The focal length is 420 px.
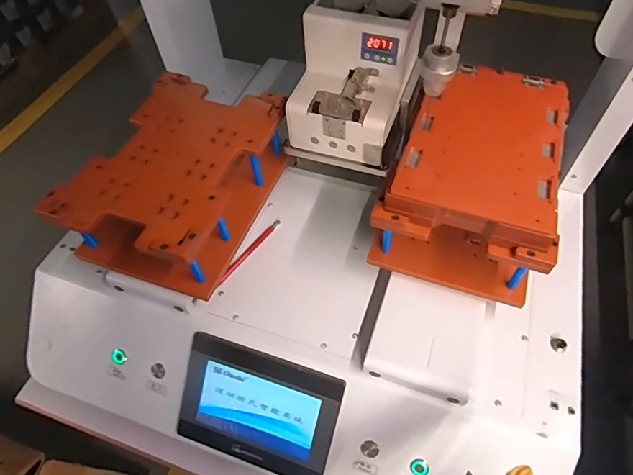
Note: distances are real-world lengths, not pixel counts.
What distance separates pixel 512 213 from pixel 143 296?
458 mm

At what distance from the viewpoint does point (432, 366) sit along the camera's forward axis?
0.468 metres

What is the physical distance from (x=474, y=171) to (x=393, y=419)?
0.296 meters

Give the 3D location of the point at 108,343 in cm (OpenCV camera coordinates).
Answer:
(-28.4, 14.5, 59.4)

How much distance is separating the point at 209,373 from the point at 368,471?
22.8 cm

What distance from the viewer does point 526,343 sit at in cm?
50.5

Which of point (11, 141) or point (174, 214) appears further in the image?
point (11, 141)

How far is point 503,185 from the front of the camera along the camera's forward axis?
0.433 meters

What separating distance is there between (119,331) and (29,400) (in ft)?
0.893

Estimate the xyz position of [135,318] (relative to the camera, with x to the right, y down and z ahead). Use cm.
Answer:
(-24.0, 10.8, 57.6)

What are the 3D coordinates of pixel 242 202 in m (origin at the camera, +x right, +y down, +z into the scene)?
(-0.098, -0.047, 0.569)

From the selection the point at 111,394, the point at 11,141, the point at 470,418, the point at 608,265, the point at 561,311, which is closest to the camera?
the point at 470,418

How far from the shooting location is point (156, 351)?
0.570m

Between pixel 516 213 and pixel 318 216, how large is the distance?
29.6 cm

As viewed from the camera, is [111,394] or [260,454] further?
[111,394]

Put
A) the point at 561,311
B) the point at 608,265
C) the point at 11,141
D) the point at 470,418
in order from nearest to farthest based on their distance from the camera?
1. the point at 470,418
2. the point at 561,311
3. the point at 608,265
4. the point at 11,141

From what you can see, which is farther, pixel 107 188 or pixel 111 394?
pixel 111 394

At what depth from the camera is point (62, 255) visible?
617mm

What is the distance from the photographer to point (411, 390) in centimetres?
47.8

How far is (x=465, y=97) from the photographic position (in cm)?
51.2

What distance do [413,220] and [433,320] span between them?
0.128m

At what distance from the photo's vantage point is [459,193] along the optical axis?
0.433 m

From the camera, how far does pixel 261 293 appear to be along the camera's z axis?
0.568 m
